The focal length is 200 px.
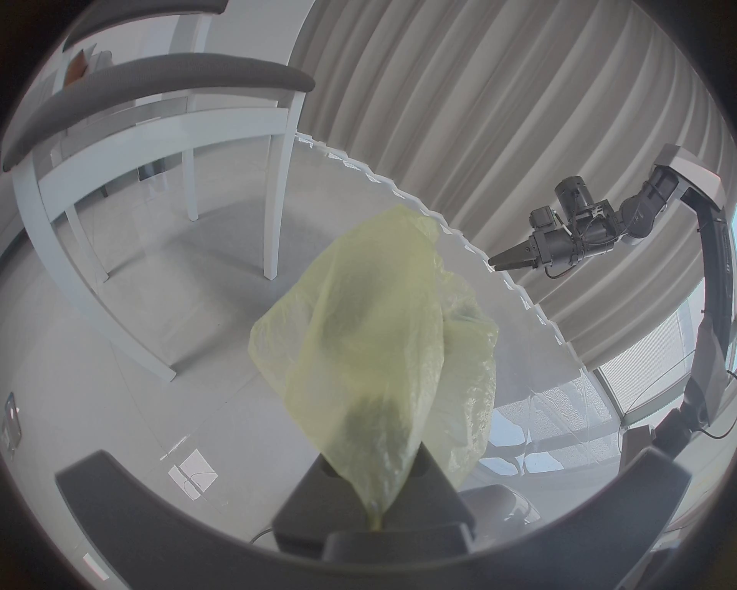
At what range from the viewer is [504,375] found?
0.63 meters

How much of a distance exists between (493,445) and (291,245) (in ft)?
2.86

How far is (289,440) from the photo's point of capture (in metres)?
0.31

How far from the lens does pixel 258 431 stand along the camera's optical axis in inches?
11.53

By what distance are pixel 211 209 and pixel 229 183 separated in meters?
0.22

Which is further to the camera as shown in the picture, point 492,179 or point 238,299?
point 492,179

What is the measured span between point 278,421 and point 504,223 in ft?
4.60

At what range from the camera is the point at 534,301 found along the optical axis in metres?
1.08

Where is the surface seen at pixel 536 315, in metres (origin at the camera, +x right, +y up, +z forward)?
(1.141, -0.129, 1.088)

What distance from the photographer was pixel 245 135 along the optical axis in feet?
0.60

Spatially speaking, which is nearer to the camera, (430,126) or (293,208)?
(293,208)

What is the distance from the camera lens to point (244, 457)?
10.03 inches

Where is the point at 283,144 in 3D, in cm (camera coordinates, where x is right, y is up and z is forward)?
(-13.4, 24.2, 25.5)

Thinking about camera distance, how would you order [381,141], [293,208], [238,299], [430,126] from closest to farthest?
[238,299] < [293,208] < [430,126] < [381,141]

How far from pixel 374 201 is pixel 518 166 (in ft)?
2.77

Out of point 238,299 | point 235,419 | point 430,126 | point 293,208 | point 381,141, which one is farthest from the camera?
point 381,141

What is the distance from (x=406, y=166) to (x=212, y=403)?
1456 mm

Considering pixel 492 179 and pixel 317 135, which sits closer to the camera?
pixel 492 179

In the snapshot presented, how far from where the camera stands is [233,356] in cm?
35.5

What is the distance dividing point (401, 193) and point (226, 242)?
1.12 m

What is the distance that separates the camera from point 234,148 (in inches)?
35.23

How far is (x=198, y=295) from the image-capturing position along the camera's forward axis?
0.39 m

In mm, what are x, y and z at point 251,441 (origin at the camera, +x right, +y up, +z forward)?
(-211, -265, 277)
